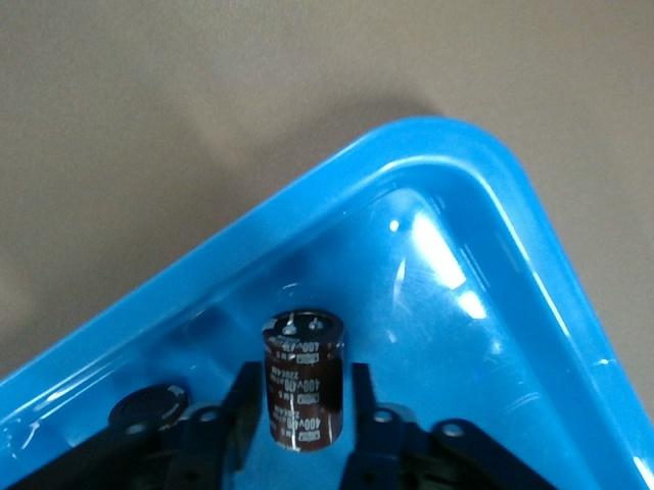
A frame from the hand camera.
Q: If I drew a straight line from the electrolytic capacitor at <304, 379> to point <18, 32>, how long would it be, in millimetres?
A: My estimate is 150 mm.
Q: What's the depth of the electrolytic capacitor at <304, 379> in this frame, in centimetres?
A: 13.6 cm or so.
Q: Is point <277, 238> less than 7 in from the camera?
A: Yes
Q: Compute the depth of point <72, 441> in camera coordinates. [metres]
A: Roughly 0.172 m from the viewpoint.
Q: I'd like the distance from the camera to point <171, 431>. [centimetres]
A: Looks like 12.0 cm.
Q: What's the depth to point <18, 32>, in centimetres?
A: About 13.0 cm.
